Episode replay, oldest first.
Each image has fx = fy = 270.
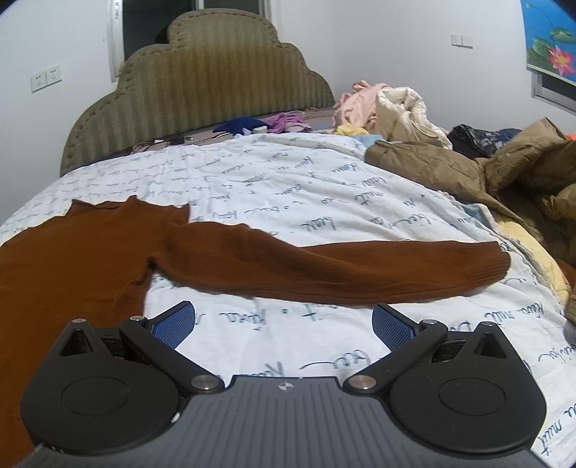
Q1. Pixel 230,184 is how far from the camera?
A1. 475 mm

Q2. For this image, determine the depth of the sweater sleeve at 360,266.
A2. 252 mm

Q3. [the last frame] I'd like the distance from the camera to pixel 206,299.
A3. 246 mm

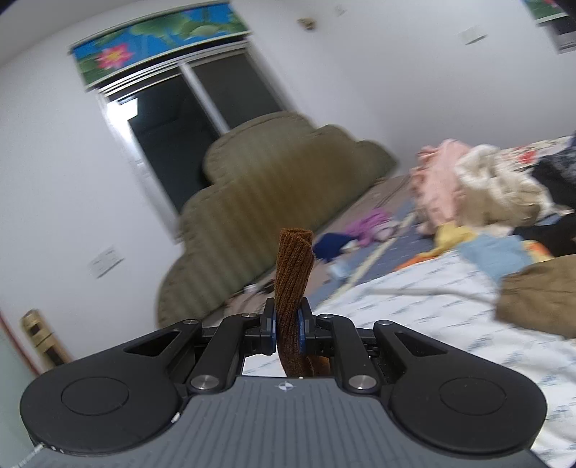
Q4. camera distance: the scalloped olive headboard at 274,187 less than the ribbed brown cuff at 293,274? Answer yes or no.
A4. no

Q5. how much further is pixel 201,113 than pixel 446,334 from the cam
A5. 1047 mm

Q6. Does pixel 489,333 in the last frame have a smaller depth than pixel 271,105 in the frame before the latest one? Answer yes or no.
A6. yes

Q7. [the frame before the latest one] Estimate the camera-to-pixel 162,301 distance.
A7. 242 mm

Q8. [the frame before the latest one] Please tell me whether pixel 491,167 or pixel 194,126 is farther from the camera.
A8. pixel 194,126

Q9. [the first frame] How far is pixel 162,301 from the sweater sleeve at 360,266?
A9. 199 mm

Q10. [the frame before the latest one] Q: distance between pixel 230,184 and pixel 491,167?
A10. 494 mm

